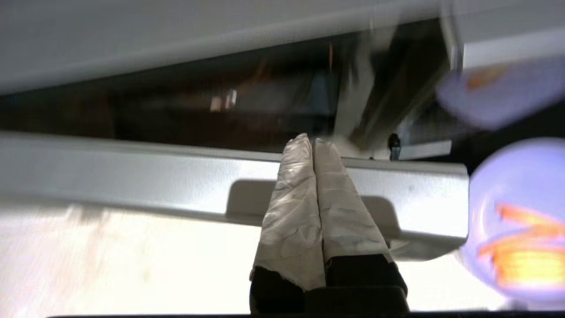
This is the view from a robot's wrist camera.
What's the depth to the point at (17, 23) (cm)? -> about 17.3 centimetres
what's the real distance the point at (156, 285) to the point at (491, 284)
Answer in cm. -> about 46.9 centimetres
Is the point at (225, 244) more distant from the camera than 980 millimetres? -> nope
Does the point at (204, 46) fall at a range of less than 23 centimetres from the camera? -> yep
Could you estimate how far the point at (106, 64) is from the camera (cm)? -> about 15.9 centimetres
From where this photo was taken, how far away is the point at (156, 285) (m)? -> about 0.439 metres
